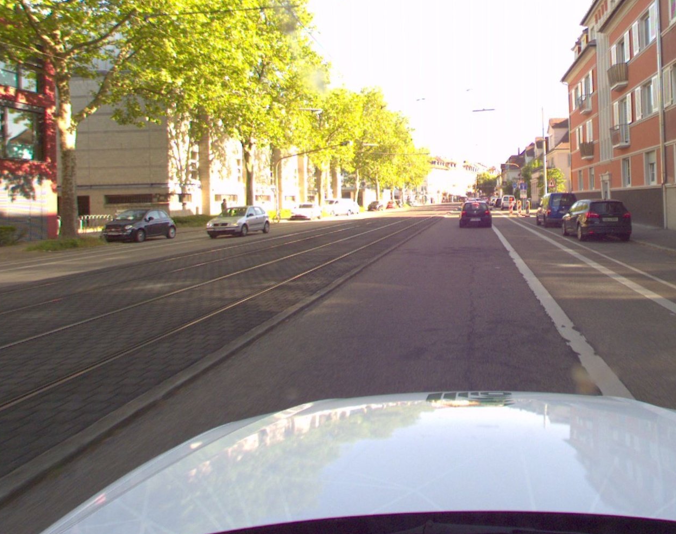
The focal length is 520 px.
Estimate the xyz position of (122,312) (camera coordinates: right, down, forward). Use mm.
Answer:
(-2710, 520, 7960)

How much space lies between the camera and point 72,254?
832 inches

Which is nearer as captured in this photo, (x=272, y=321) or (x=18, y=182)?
(x=272, y=321)

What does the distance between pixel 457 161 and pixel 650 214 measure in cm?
3742

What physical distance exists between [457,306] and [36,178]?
26.5 meters

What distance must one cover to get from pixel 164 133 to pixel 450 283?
33098 mm

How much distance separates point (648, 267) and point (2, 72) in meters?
28.1

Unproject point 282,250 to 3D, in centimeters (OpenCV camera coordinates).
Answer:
(-144, -53, 1608)

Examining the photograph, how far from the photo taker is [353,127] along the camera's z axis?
49.0 m

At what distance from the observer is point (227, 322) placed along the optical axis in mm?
6732

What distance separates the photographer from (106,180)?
39527 millimetres

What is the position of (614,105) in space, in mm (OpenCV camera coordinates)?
(14997, -8569, 25229)

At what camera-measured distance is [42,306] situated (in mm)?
8850

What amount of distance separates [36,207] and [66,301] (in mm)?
22184

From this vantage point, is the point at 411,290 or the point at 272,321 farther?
the point at 411,290

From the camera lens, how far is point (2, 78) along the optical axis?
26.6 m

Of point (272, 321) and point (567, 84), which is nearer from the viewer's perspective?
point (272, 321)

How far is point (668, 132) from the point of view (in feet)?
60.4

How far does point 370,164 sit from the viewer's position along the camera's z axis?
247 ft

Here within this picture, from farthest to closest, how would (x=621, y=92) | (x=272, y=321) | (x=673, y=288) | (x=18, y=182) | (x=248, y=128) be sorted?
(x=248, y=128) > (x=18, y=182) > (x=621, y=92) > (x=673, y=288) > (x=272, y=321)

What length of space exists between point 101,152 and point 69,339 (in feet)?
119

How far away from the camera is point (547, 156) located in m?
64.0

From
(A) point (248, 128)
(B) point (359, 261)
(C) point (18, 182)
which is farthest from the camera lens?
(A) point (248, 128)
